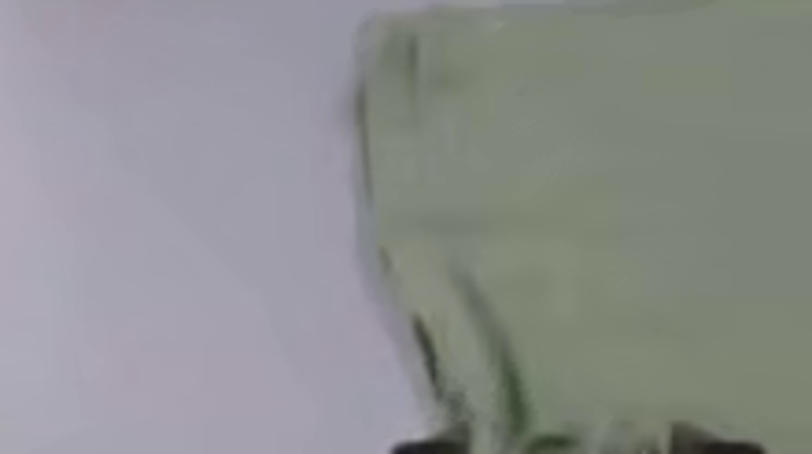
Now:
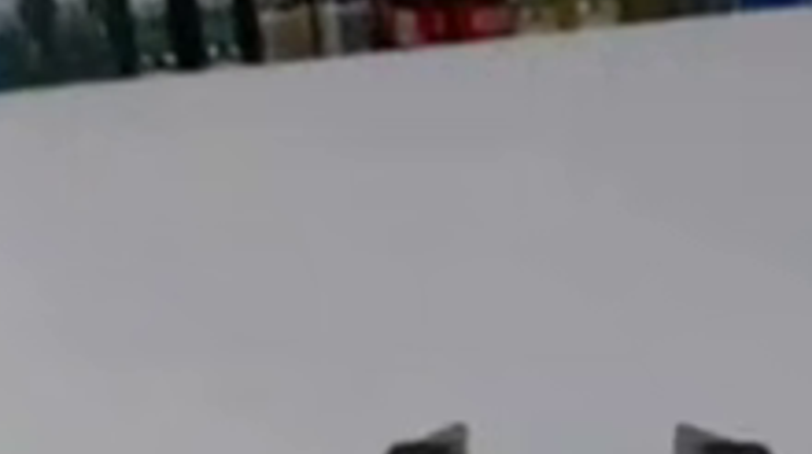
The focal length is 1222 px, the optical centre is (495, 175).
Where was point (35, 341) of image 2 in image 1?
[134, 79]
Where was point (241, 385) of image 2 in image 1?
[293, 103]
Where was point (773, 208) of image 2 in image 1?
out of view
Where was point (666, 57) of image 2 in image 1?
out of view
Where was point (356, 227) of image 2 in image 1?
out of view
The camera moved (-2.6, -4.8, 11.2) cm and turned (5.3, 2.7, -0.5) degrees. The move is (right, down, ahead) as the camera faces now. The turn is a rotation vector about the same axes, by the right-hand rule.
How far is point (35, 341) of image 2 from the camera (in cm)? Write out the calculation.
Same point in image 1: (134, 79)
Lens distortion: small
Corrected for the turn = (134, 79) rotated by (-5.3, -2.7, 0.5) degrees = (72, 188)
Disparity in y = 188 - 341 = -153 px
Pixels from centre = 188 - 175 = 13 px
Depth = (focal length * move down - pixels from centre * move ahead) / disparity = (1222 * (-4.8) - 13 * 11.2) / (-153) = (-5865.6 - 145.6) / (-153) = -6011.2 / (-153) = 39.3 cm
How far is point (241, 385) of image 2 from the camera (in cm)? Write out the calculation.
Same point in image 1: (293, 103)
Lens distortion: small
Corrected for the turn = (293, 103) rotated by (-5.3, -2.7, 0.5) degrees = (234, 214)
Disparity in y = 214 - 385 = -171 px
Pixels from centre = 214 - 175 = 39 px
Depth = (focal length * move down - pixels from centre * move ahead) / disparity = (1222 * (-4.8) - 39 * 11.2) / (-171) = (-5865.6 - 436.8) / (-171) = -6302.4 / (-171) = 36.9 cm
